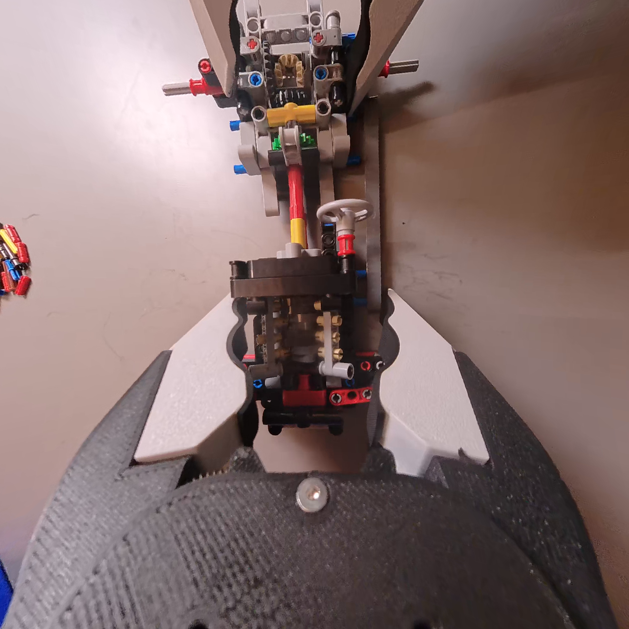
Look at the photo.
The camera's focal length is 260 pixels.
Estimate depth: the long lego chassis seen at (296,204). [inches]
5
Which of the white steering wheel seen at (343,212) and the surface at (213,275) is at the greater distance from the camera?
surface at (213,275)
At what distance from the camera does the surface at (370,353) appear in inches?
6
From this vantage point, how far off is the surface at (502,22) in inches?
5
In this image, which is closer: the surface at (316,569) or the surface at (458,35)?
surface at (316,569)
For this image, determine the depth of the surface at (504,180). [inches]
6
